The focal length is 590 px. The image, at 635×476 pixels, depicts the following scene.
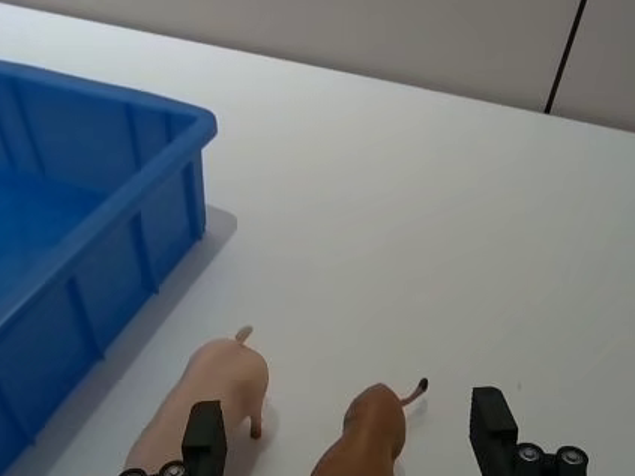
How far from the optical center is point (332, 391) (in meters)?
0.266

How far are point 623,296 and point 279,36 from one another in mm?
363

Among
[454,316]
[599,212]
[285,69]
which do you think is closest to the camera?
[454,316]

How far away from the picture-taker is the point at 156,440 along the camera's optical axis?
0.192 metres

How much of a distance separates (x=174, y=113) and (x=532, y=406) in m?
0.227

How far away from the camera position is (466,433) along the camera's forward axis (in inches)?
9.91

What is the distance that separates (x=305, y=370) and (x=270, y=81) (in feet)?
0.981

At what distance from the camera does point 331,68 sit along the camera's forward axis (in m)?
0.537

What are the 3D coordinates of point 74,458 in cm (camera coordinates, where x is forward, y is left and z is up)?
(23.5, 9.7, -8.9)

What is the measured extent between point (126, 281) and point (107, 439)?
2.83 inches

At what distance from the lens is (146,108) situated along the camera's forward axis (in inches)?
12.39

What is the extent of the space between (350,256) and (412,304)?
4.8 centimetres

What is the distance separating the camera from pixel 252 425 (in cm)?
24.1

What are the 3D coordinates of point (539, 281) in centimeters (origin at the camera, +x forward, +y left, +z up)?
(32.9, -12.5, -2.5)

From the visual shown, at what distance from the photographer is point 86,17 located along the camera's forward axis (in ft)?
1.941

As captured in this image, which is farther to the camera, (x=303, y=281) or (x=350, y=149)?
(x=350, y=149)

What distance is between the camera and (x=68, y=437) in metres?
0.242

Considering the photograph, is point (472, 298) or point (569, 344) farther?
point (472, 298)

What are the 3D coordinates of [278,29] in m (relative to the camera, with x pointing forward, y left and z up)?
(0.532, 0.034, 0.185)

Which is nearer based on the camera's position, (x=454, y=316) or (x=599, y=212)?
(x=454, y=316)

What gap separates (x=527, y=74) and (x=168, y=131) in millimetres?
307

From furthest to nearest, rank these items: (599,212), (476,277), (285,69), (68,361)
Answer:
(285,69) > (599,212) > (476,277) > (68,361)

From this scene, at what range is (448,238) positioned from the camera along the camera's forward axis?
0.355 metres
